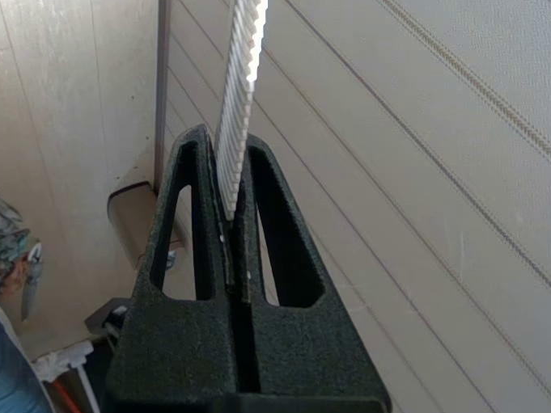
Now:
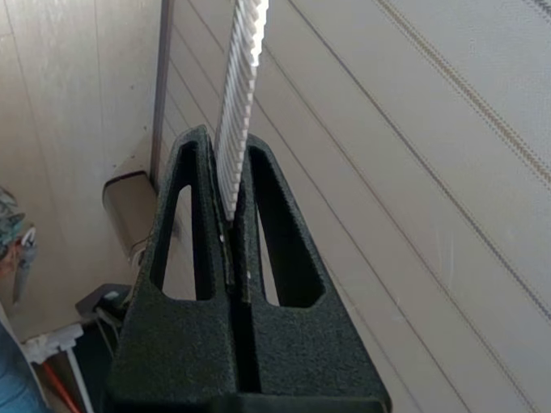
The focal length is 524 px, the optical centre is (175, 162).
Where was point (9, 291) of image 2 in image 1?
[17, 308]
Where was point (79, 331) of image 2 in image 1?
[89, 348]
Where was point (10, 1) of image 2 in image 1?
[8, 14]
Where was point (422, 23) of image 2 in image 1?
[419, 10]
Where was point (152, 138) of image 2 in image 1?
[154, 148]
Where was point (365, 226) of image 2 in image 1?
[372, 221]
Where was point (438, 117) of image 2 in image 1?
[440, 103]
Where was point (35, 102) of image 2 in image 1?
[36, 115]
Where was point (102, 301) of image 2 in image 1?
[111, 316]
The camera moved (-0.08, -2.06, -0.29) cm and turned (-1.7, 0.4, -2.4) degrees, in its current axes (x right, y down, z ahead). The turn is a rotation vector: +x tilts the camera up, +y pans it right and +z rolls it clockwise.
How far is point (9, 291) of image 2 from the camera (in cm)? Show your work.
Match in image 1: (17, 308)
Lens distortion: small
Without the rotation = (17, 308) rotated by (1.7, -0.4, 2.4) degrees = (9, 285)
Shift in y = 285 - 291 = -6 px, too small to triangulate
Estimated depth: about 196.4 cm
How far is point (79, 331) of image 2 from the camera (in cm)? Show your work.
Match in image 1: (89, 348)
Lens distortion: small
Without the rotation = (89, 348) rotated by (1.7, -0.4, 2.4) degrees = (79, 327)
Shift in y = 327 - 331 = -4 px, too small to triangulate
Estimated depth: about 258.3 cm
